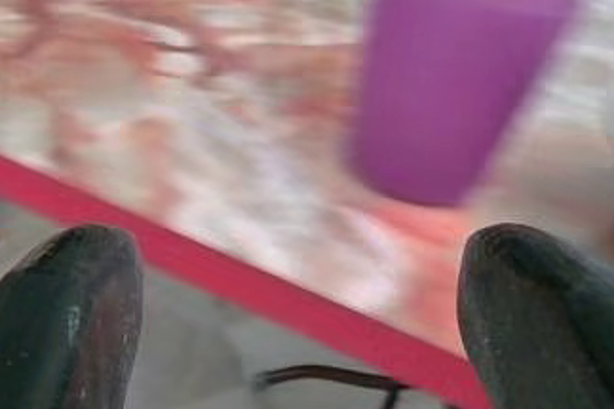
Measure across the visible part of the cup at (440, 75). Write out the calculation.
Physical size ≈ 5.8 cm
Edge pixels: (363, 53), (524, 100)
Size in pixels = √((524 − 363)² + (100 − 53)²) = 168 px
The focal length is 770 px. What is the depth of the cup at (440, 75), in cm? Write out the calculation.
Depth = focal length × physical size / size in pixels = 770 × 5.8 / 168 = 26.6 cm
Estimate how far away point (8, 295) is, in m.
0.07
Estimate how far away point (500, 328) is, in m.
0.09
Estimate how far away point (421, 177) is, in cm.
28.2
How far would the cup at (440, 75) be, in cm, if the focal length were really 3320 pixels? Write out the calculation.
Depth = focal length × physical size / size in pixels = 3320 × 5.8 / 168 = 114.6 cm
